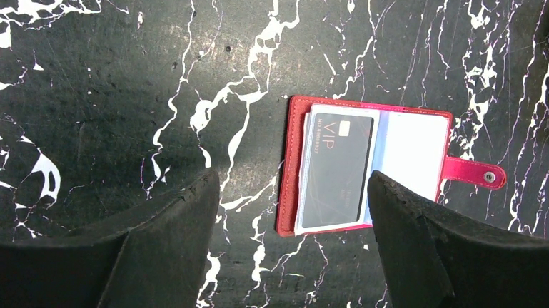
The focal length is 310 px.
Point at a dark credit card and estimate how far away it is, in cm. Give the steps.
Location: (341, 132)
Edge pixels: (333, 224), (342, 115)
Apparent span = √((342 - 333)² + (224 - 115)²) = 109 px
Real span ≈ 8.4 cm
Depth = focal length × real span / apparent span = 310 × 8.4 / 109 = 23.9 cm
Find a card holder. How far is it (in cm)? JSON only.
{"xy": [475, 172], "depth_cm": 27.6}
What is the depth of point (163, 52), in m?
0.18
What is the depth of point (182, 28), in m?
0.18
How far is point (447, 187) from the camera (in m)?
0.30
